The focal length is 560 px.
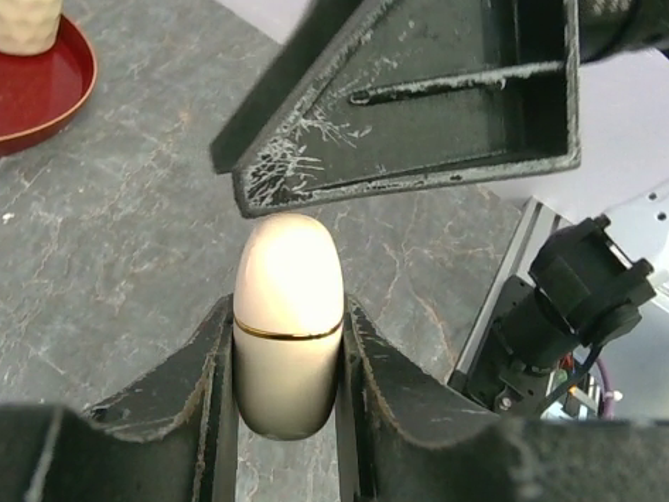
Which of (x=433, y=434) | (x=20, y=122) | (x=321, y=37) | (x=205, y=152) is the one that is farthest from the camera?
(x=205, y=152)

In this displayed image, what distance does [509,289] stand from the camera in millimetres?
604

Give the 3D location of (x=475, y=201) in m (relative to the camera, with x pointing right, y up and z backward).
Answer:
(0.180, 0.064, -0.721)

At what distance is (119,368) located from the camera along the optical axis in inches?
14.30

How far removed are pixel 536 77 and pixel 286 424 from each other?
3.80 inches

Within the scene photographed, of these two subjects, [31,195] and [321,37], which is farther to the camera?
[31,195]

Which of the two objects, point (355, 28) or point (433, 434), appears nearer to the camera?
point (433, 434)

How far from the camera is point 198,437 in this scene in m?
0.07

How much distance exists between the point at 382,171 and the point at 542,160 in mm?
37

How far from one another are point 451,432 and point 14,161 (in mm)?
472

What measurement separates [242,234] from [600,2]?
370mm

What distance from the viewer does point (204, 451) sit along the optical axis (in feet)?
0.25

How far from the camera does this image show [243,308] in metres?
0.11

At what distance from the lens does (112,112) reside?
532mm

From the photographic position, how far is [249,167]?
0.13 metres

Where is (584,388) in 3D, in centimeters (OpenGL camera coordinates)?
(24.4, -13.4, -55.8)

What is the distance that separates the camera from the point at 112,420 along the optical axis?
0.07 meters

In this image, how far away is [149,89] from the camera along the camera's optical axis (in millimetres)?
584

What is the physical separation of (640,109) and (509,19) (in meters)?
0.64

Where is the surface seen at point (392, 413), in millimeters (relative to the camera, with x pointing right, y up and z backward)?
(8, -22, -76)

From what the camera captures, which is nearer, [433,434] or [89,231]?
[433,434]

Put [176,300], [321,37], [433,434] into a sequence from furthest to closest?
1. [176,300]
2. [321,37]
3. [433,434]

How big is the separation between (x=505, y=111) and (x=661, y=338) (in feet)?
2.18
